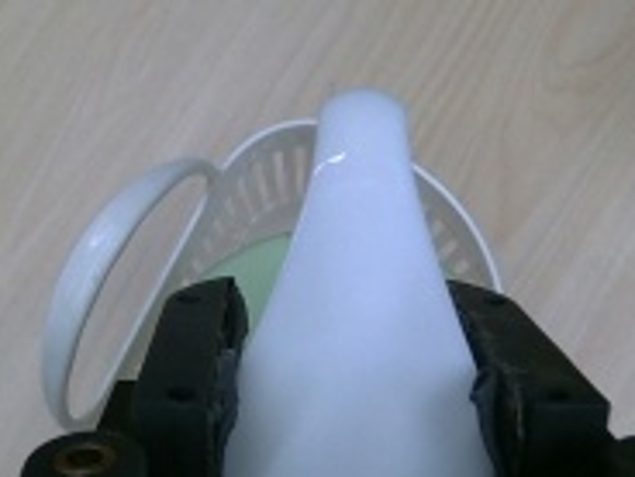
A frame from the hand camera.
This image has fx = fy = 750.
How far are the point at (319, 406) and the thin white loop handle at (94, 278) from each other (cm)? 10.5 cm.
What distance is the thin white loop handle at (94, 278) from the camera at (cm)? 17.7 cm.
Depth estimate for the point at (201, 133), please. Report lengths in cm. 35.2 cm.
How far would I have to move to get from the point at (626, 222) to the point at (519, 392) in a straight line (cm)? 29.0 cm.
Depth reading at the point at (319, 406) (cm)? 8.7 cm.
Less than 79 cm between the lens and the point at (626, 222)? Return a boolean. True
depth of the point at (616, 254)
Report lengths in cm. 34.1 cm.
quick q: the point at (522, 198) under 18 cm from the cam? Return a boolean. False
